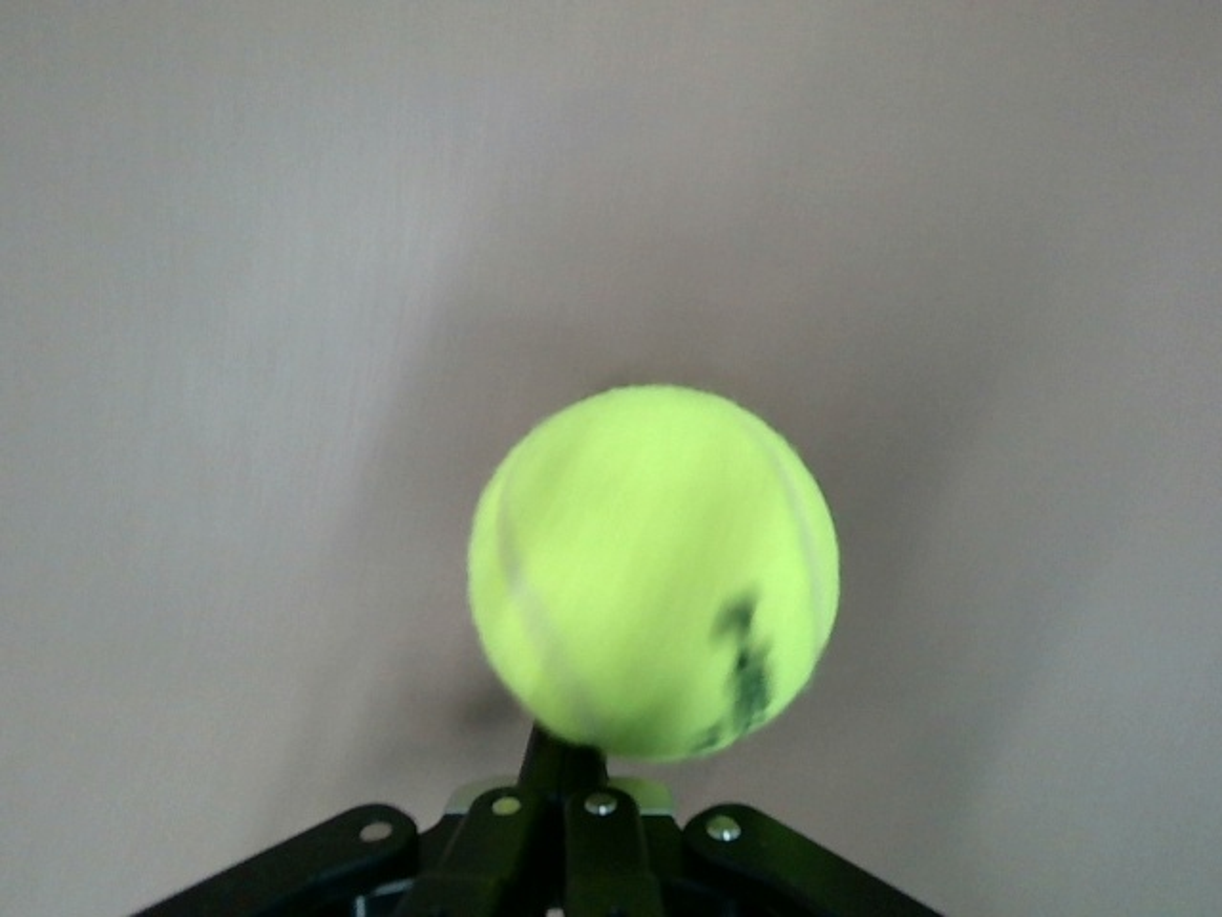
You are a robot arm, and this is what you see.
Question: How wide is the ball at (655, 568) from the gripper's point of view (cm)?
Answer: 7.2

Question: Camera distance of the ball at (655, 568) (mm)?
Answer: 133

